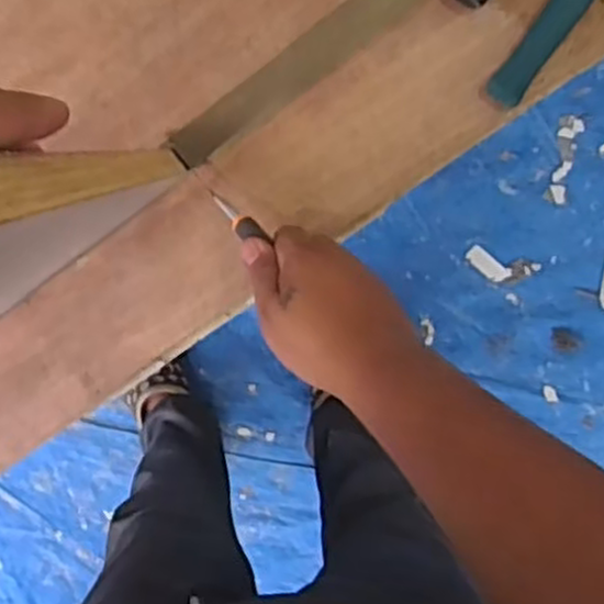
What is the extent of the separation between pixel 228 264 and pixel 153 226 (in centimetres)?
6.0

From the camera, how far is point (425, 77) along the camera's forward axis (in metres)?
0.566

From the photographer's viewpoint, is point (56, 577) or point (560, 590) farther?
point (56, 577)

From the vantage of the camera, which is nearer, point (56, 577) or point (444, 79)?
point (444, 79)

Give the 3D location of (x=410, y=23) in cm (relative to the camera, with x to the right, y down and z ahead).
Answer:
(7.4, -19.2, 55.9)

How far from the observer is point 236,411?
4.068ft

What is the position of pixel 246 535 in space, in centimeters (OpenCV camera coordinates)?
(-8.6, 35.4, 128.8)

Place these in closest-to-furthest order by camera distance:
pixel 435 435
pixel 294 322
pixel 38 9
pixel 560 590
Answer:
pixel 560 590 < pixel 435 435 < pixel 294 322 < pixel 38 9

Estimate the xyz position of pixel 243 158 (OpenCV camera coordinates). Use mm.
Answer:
(-42, -101, 573)

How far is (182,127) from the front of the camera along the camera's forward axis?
1.867 feet

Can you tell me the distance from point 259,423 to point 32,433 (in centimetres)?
66.2

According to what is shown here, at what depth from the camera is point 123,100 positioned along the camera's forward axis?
568 mm

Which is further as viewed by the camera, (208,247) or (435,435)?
(208,247)

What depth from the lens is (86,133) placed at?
0.573m

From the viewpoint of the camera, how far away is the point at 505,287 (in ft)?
3.994

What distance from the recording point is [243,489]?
1274mm

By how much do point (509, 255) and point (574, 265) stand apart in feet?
0.313

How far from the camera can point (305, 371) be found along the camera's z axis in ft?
1.576

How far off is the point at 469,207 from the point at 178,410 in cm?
50.8

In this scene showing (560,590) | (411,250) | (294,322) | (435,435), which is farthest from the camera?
(411,250)

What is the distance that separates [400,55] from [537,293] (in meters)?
0.729

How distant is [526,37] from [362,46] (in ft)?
0.360

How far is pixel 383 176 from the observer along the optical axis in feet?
1.891
